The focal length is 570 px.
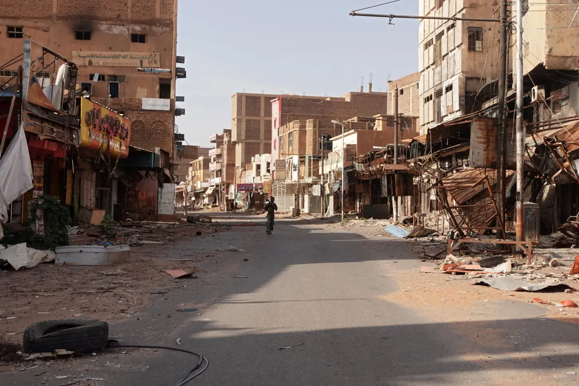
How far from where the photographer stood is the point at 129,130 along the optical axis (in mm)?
29125

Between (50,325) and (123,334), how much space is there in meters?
0.89

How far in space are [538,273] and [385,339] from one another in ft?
24.5

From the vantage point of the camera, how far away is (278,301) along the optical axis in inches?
355

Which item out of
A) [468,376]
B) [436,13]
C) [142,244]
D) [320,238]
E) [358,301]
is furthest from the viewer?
[436,13]

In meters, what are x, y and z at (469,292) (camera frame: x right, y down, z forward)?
(3.14, 1.74, 10.05)

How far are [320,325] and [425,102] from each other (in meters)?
36.1

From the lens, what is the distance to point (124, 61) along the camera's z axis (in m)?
45.2

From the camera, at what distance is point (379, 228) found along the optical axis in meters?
36.8

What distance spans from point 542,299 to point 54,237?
11.3 m

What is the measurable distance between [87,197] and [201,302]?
19.4 meters

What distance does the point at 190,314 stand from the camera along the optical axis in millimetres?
7977

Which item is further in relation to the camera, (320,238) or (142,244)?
(320,238)

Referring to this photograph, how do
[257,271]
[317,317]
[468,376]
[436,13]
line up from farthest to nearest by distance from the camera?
[436,13]
[257,271]
[317,317]
[468,376]

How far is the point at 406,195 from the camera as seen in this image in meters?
32.8

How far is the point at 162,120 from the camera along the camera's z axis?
44719mm

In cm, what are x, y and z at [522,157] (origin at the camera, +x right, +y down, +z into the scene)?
(641, -98, 1579)

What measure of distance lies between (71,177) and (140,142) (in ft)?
67.3

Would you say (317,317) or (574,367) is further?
(317,317)

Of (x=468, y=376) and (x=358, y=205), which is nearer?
(x=468, y=376)

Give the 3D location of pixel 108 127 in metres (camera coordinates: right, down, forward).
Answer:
(-7.79, -2.82, 24.66)

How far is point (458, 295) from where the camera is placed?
970 cm

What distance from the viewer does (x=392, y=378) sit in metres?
4.95
